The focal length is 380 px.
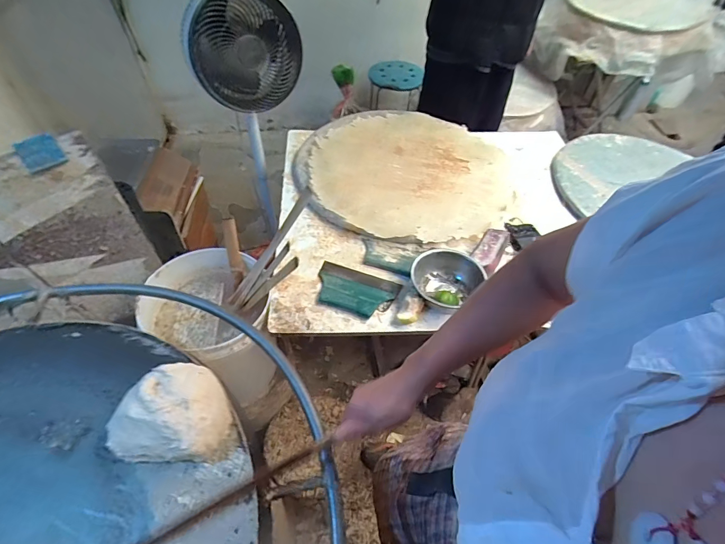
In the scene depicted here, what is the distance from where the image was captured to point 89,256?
2.894 feet

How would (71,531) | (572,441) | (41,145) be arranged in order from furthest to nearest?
(41,145) > (71,531) > (572,441)

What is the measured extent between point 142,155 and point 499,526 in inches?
59.75

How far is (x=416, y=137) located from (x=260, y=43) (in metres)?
0.538

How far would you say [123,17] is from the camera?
1.914 meters

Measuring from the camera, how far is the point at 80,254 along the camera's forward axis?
0.867 metres

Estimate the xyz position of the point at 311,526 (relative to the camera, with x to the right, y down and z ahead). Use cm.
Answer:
(-15.1, 76.1, 114.6)

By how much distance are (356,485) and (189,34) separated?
1347mm

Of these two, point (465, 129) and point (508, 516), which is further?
point (465, 129)

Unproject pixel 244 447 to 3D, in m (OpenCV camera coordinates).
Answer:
(-0.152, 0.225, 0.491)

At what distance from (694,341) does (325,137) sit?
1.180 meters

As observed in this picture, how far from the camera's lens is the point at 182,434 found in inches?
17.48

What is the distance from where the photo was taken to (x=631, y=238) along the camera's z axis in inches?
10.36

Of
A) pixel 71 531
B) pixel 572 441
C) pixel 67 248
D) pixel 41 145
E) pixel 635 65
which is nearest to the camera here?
pixel 572 441

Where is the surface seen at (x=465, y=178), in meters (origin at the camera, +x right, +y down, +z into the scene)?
(0.302, -0.274, 1.116)

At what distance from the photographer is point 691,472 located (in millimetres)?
188

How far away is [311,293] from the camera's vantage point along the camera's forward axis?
2.856 feet

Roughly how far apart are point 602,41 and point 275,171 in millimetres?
1738

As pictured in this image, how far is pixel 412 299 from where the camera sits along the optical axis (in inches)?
32.23

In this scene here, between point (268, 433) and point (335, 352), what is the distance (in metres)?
0.440

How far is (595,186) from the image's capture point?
1144 mm

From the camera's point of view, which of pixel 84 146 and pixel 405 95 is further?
pixel 405 95

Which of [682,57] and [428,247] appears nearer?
[428,247]
